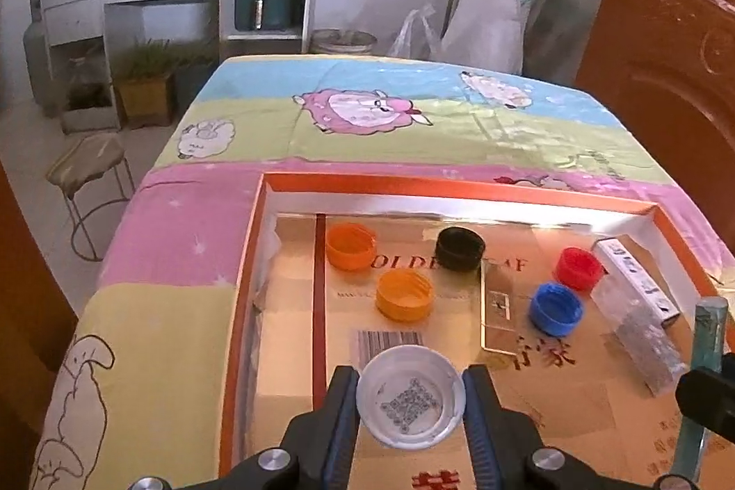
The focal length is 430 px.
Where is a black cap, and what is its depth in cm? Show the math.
Pixel: (461, 247)
Opposite edges: (436, 243), (482, 255)
Span in pixels = √((482 - 436)² + (255 - 243)²) = 48 px
True span ≈ 2.9 cm
Distance from the camera = focal length · true span / span in pixels = 430 · 2.9 / 48 = 26.0 cm
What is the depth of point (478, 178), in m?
0.340
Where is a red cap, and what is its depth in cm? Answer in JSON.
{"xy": [577, 269], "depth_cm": 27.1}
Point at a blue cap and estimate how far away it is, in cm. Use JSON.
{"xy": [554, 307], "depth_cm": 23.5}
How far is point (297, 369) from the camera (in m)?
0.184
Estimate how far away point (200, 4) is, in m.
1.366
